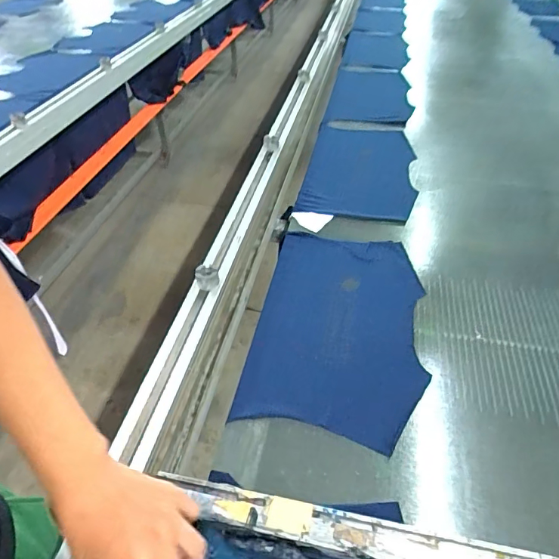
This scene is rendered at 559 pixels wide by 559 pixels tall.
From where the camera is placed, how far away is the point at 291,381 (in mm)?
636

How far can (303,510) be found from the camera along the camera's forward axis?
0.48 meters

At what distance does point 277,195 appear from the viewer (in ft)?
3.25

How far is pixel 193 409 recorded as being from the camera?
60.8 cm

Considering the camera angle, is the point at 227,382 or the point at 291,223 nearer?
the point at 291,223

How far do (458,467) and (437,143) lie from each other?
902 mm

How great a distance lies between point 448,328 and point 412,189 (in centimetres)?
40.8

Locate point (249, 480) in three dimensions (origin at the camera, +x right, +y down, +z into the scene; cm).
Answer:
(-3.6, 24.3, 53.1)

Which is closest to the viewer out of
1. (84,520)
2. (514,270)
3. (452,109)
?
(84,520)

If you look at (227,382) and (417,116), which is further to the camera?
(227,382)

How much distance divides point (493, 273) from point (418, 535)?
48.7cm

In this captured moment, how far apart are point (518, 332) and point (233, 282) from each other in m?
0.47

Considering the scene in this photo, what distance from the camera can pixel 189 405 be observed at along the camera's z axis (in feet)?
1.99

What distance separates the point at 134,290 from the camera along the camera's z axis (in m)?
2.16

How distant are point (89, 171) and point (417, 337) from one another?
154.5 cm

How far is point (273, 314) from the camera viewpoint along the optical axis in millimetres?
715

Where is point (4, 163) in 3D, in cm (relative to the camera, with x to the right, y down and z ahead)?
(-82.4, -34.8, 131.6)

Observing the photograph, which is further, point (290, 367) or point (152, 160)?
point (152, 160)

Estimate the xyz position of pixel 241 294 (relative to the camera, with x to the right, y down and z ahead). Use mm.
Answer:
(-67, 26, 771)

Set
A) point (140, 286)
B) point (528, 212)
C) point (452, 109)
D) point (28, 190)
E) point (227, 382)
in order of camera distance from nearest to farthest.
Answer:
point (528, 212), point (452, 109), point (28, 190), point (227, 382), point (140, 286)

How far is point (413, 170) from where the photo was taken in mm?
1075

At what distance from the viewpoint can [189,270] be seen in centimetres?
218.6

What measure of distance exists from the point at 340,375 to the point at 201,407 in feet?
0.68
